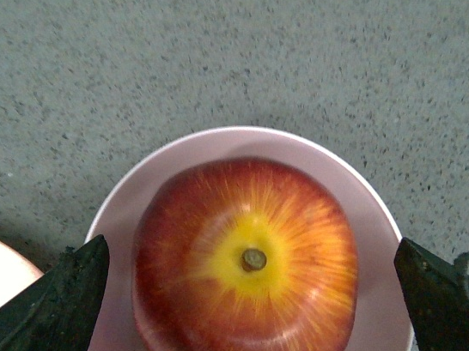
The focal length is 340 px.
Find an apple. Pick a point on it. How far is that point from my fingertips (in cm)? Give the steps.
Where the fingertips would meet: at (251, 249), depth: about 10.2 cm
Apple: at (246, 269), depth: about 9.1 cm
Forward = object depth - fingertip depth = 9.1 - 10.2 = -1.1 cm
Right of the fingertips: about -0.2 cm
Down from the fingertips: about 0.4 cm
Straight-line distance = sqrt(forward^2 + right^2 + down^2) = sqrt((-1.1)^2 + (-0.2)^2 + 0.4^2) = 1.2 cm
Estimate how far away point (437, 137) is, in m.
0.188
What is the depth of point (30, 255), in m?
0.160
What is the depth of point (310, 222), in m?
0.095
